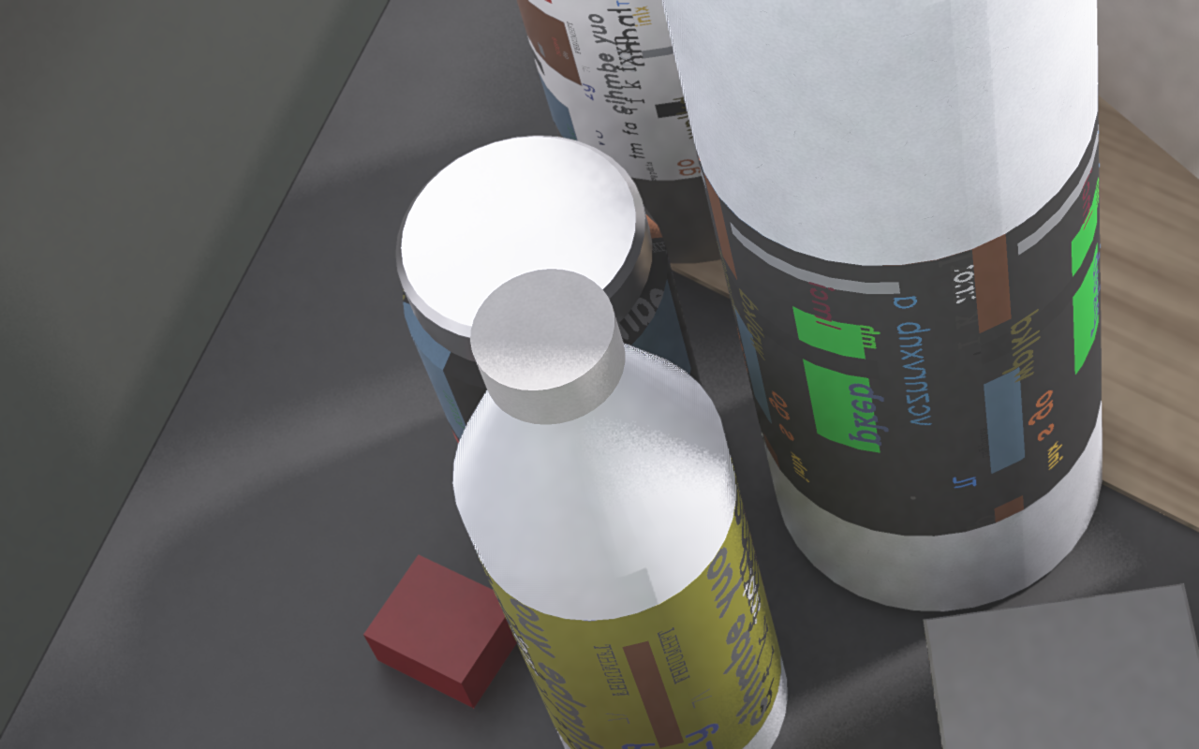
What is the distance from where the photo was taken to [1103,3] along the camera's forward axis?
26.77 inches

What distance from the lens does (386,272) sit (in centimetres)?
73.0

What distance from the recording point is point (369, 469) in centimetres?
69.2

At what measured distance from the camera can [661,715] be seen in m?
0.576

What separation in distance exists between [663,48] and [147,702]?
0.741ft

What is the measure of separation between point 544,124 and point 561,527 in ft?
0.856

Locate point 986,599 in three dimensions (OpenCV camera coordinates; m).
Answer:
(0.101, 0.058, 0.630)

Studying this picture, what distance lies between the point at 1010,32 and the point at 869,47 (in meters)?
0.029

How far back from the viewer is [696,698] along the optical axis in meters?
0.575

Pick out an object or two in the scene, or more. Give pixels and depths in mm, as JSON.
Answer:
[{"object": "bottle", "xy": [614, 529], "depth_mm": 515}]

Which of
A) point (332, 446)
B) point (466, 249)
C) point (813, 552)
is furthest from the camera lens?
point (332, 446)

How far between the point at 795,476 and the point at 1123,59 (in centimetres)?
17.3

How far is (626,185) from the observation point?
59.2cm

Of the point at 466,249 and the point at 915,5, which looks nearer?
the point at 915,5

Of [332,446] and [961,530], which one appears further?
[332,446]

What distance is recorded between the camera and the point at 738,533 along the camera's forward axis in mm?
550

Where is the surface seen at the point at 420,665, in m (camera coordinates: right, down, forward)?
(-0.047, 0.077, 0.639)

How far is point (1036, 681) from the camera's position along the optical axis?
0.572 m
